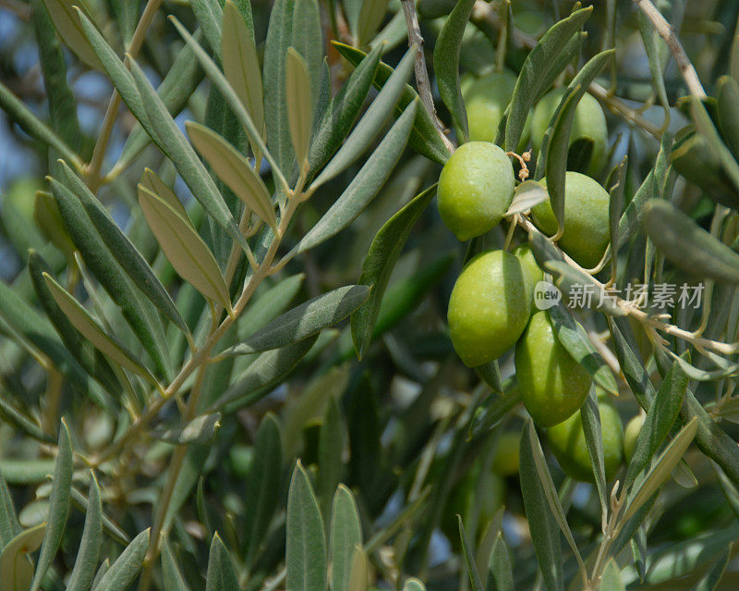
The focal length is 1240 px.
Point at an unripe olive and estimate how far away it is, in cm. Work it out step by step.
Location: (488, 307)
Edge pixels: (473, 366), (502, 251)
Span in pixels = √((502 - 473)² + (366 - 251)²) = 119 px
Physical span ≈ 2.4 cm
Distance from the camera = focal length · physical span / span in pixels = 1240 · 2.4 / 119 = 25.0 cm
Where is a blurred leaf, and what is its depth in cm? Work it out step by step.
Location: (124, 249)
Edge pixels: (61, 164), (185, 332)
Span in pixels = √((185 - 61)² + (332 - 164)²) = 209 px
Physical span ≈ 4.3 cm
Distance from the camera = focal length · physical span / span in pixels = 1240 · 4.3 / 209 = 25.5 cm
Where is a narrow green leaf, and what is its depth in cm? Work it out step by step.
Location: (113, 278)
Edge pixels: (50, 178), (172, 371)
Span in pixels = √((172 - 50)² + (371 - 178)²) = 228 px
Physical span ≈ 4.9 cm
Distance from the camera = focal length · physical span / span in pixels = 1240 · 4.9 / 228 = 26.6 cm
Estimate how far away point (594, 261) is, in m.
0.263
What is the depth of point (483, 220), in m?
0.242
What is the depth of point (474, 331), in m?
0.246
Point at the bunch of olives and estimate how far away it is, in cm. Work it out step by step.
Location: (517, 270)
Edge pixels: (498, 73), (570, 475)
Span in pixels = √((570 - 498)² + (475 - 73)²) = 408 px
Physical span ≈ 8.2 cm
Distance from the camera = focal length · physical span / span in pixels = 1240 · 8.2 / 408 = 24.9 cm
